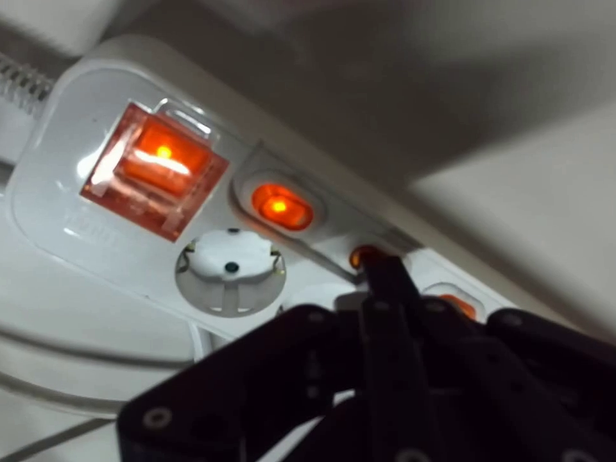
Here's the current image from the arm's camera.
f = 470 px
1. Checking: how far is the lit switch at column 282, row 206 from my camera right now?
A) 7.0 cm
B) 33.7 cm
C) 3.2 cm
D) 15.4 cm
D
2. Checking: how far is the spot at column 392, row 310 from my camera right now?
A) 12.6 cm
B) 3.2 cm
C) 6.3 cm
A
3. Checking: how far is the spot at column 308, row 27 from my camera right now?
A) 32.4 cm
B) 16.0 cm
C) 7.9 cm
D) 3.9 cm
B
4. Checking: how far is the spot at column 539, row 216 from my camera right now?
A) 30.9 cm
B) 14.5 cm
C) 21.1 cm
C
